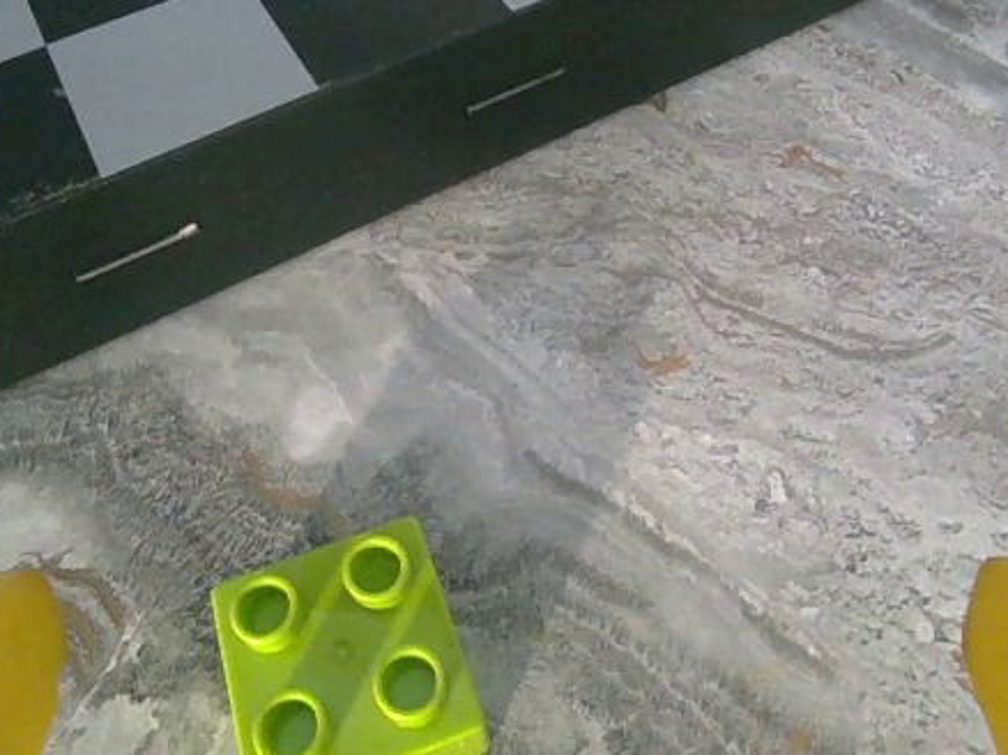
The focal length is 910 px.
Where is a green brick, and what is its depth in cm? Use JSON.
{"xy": [355, 703], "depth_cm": 12.0}
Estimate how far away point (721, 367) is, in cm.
17.1
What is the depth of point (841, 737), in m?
0.133
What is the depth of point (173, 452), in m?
0.166
